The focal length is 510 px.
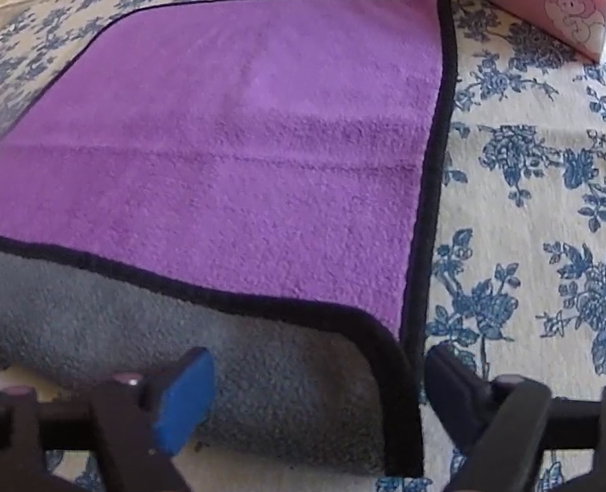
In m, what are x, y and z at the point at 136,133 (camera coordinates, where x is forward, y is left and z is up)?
(0.267, 0.092, 0.062)

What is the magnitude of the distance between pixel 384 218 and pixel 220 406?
10.0 centimetres

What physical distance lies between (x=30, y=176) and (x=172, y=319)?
15.2 centimetres

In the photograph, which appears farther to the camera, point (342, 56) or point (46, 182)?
point (342, 56)

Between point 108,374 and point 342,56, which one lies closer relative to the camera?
point 108,374

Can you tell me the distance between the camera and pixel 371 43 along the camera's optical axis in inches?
11.44

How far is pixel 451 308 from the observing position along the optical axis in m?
0.177

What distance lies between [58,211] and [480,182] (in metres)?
0.203

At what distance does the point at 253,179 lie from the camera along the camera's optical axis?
0.228 metres

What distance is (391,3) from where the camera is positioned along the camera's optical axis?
321 millimetres

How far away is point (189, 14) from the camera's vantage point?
0.360 meters

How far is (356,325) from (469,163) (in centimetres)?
11.2

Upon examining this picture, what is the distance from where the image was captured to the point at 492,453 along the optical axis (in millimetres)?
67

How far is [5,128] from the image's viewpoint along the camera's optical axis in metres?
0.313

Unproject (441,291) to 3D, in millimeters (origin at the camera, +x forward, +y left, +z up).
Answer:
(182, -51, -17)

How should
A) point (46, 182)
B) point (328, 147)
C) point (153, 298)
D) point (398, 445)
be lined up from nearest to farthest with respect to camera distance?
point (398, 445) < point (153, 298) < point (328, 147) < point (46, 182)

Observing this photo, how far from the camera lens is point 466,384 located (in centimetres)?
9.9

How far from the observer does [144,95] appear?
0.960 feet

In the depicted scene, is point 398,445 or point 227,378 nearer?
point 398,445

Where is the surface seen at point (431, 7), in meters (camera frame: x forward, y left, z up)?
(0.310, -0.086, 0.160)

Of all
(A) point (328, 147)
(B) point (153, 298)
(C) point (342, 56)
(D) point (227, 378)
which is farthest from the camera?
(C) point (342, 56)

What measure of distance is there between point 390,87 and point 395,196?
0.081m

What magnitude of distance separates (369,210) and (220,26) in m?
0.210
